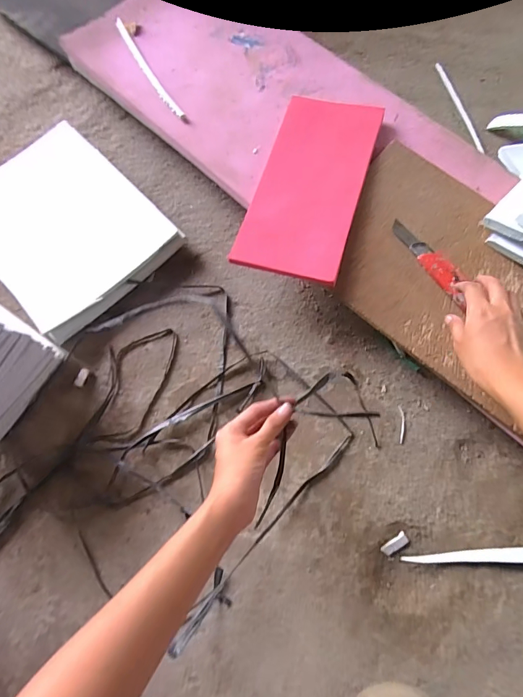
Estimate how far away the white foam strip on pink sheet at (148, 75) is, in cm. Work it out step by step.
Endpoints: (115, 21), (182, 121)
Actual size ≈ 17.9 cm
Apparent size = √((182 - 115)² + (121 - 21)²) = 120 px
Focal length ≈ 400 px
Distance from the camera = focal length × actual size / apparent size = 400 × 17.9 / 120 = 59.7 cm
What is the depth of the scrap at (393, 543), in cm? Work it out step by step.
Endpoints: (383, 554), (407, 536)
Actual size ≈ 3.4 cm
Apparent size = √((407 - 383)² + (554 - 536)²) = 30 px
Distance from the camera = focal length × actual size / apparent size = 400 × 3.4 / 30 = 45.3 cm
